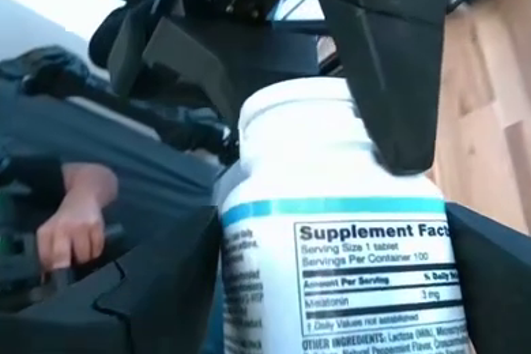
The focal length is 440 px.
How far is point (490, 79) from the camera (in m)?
0.497
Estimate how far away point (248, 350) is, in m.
0.081
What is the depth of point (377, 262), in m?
0.082
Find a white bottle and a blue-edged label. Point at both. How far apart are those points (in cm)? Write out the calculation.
White bottle: at (345, 313), depth ≈ 7.8 cm
Blue-edged label: at (315, 206), depth ≈ 8.4 cm
Offset across the image ≈ 1.9 cm
Depth offset = 8.4 − 7.8 = 0.6 cm
Distance = √(offset across the image² + depth offset²) = √(1.9² + 0.6²) = 2.0 cm
